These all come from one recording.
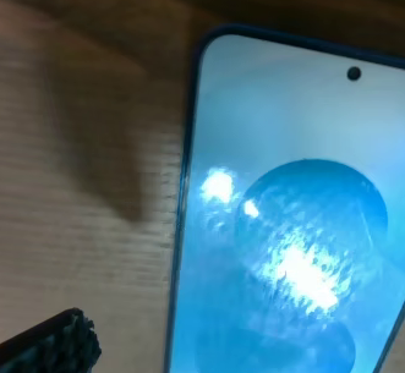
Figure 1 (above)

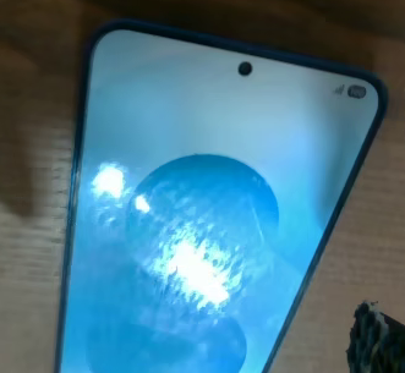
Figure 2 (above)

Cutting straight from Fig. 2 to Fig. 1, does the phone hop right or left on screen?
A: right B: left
A
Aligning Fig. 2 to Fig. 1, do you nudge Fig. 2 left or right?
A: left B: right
B
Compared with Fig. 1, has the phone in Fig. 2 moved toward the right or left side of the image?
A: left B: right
A
